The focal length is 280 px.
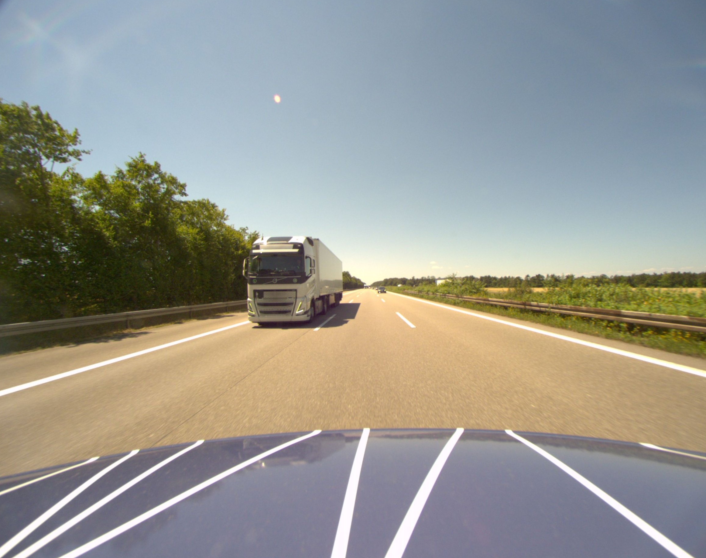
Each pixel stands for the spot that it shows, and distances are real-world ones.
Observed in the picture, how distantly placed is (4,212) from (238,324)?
857 cm

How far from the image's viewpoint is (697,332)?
5217 mm

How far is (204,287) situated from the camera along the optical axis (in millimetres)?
21852

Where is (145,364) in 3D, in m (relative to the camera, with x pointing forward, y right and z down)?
(6.65, -4.85, 2.02)

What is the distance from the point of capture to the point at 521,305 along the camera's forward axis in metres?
11.5

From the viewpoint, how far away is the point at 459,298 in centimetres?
2006

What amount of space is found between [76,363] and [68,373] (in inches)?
43.7

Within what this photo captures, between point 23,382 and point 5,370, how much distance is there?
1.73 meters

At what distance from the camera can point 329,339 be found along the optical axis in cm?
876

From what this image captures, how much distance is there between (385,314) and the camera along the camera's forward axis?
51.8 feet

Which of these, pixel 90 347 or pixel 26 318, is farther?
pixel 26 318

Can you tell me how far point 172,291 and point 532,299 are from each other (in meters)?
20.4

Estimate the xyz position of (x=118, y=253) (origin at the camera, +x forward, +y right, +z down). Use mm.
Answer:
(14559, -11671, -1207)

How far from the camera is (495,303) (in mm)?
14146

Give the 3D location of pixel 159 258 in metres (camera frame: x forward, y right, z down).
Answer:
(17.40, -11.59, -1.17)

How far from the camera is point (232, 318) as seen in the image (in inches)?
638

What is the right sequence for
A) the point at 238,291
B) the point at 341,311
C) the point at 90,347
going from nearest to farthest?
1. the point at 90,347
2. the point at 341,311
3. the point at 238,291

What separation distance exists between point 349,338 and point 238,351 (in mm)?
3294

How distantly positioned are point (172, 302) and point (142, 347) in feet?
36.2

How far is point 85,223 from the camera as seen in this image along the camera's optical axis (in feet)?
44.0

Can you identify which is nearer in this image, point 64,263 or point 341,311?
point 64,263

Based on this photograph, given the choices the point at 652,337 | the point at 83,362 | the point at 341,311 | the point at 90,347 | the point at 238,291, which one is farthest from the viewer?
the point at 238,291

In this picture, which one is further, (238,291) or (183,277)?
(238,291)
